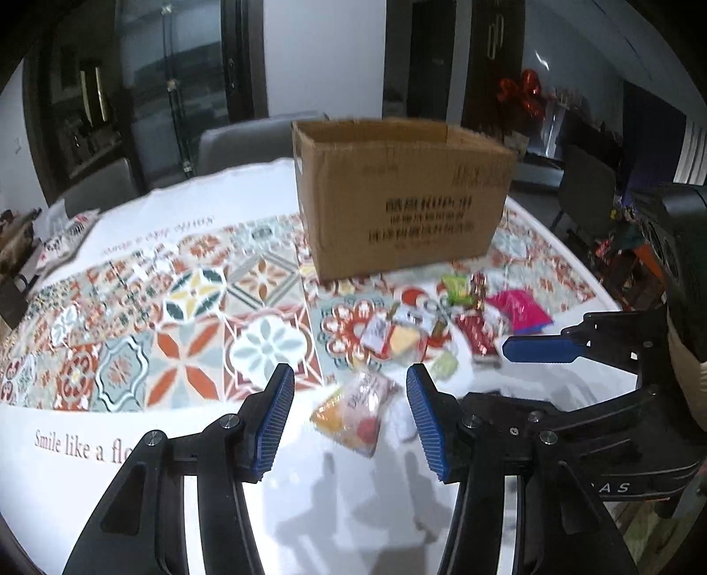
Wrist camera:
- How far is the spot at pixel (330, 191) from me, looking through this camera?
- I'd say 21.7 cm.
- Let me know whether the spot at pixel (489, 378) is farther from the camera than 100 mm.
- Yes
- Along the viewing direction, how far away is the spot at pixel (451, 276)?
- It's 30.3 cm away.
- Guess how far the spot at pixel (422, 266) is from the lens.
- Roughly 32.6 cm from the viewpoint.
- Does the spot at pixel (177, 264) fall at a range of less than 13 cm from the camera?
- No
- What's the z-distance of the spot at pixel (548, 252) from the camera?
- I'd say 36.6 cm.
